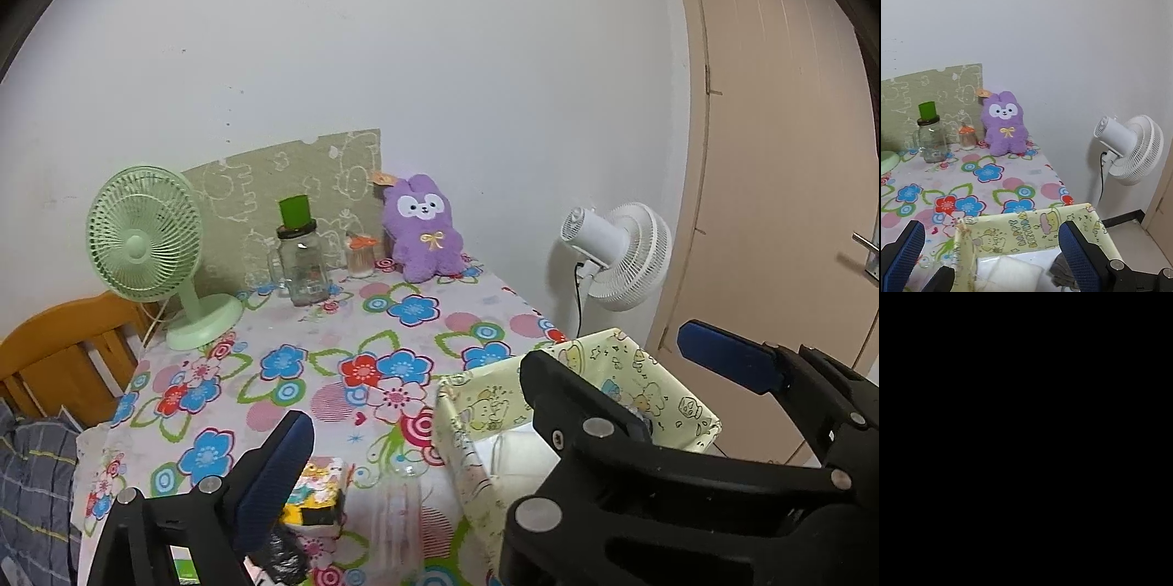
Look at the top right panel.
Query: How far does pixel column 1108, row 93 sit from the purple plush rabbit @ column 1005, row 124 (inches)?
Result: around 20 inches
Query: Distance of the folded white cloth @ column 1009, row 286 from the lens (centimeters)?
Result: around 22 centimeters
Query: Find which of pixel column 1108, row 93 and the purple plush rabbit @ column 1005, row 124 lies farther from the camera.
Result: pixel column 1108, row 93
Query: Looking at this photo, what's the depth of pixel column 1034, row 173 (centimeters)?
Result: around 53 centimeters
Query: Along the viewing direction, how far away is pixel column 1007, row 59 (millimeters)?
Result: around 654 millimeters
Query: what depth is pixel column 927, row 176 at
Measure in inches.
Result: around 20 inches
